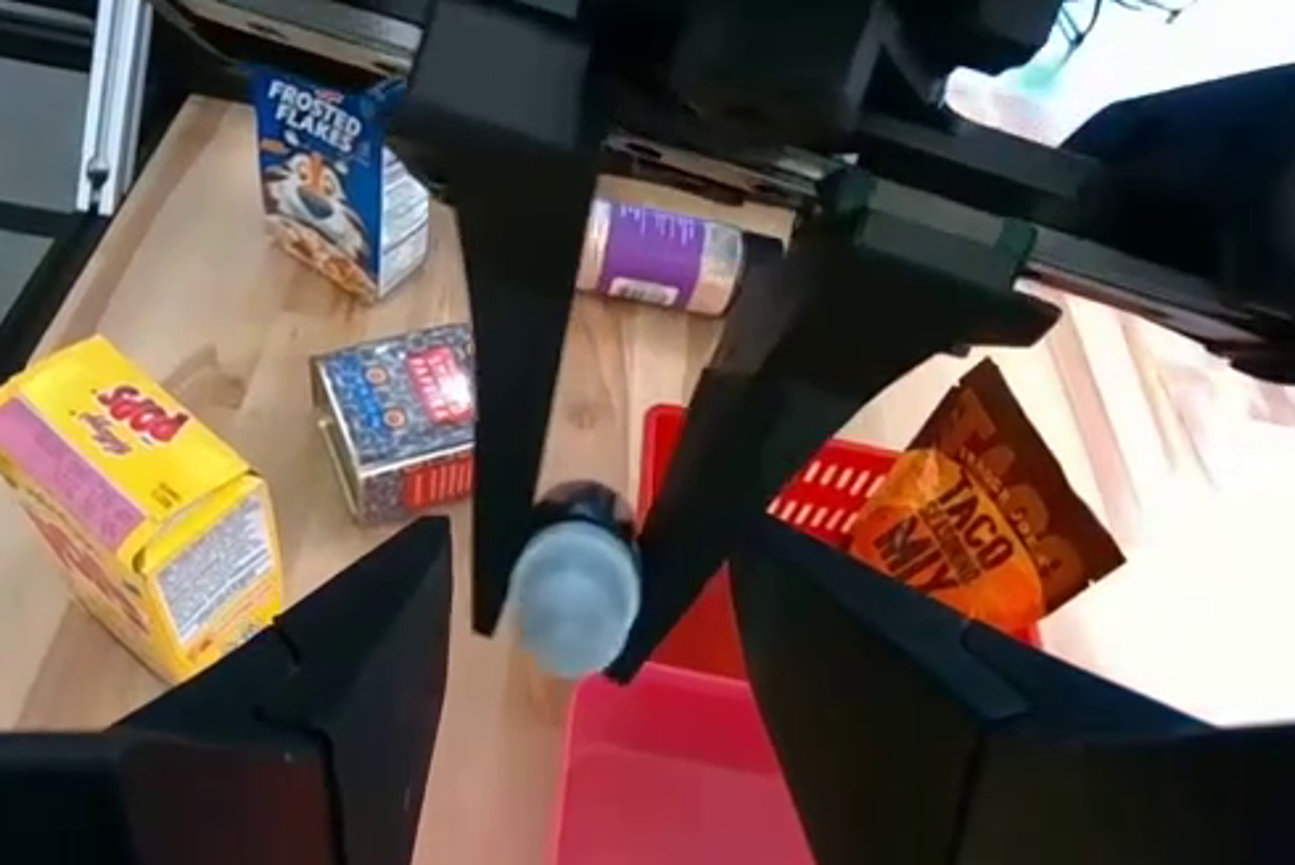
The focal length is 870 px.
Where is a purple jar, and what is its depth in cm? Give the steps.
Location: (654, 247)
Endpoints: (653, 306), (671, 212)
Size in pixels = √((671 − 653)² + (306 − 212)²) = 96 px
Actual size ≈ 4.7 cm
Depth = focal length × actual size / size in pixels = 870 × 4.7 / 96 = 42.6 cm
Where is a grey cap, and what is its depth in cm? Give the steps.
Location: (574, 585)
Endpoints: (508, 581), (640, 581)
Size in pixels = 640 − 508 = 132 px
Actual size ≈ 1.8 cm
Depth = focal length × actual size / size in pixels = 870 × 1.8 / 132 = 11.9 cm
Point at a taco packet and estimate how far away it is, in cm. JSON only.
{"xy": [984, 538], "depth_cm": 30.5}
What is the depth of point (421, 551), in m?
0.09
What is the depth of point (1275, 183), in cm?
9.5
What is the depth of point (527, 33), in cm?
10.9
